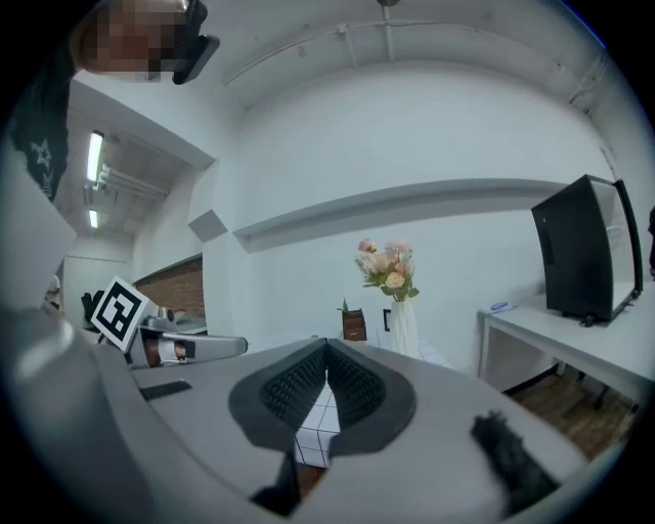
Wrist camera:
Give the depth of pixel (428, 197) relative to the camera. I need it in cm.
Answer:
I'd estimate 80.9 centimeters.
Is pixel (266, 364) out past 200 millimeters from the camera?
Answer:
nope
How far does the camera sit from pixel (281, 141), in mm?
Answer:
Maybe 1007 millimeters.
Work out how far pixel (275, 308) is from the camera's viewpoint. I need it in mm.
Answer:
Pixel (275, 308) sits about 1057 millimeters away.
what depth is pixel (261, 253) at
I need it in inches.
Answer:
Around 44.6 inches.
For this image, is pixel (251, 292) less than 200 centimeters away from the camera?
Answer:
yep
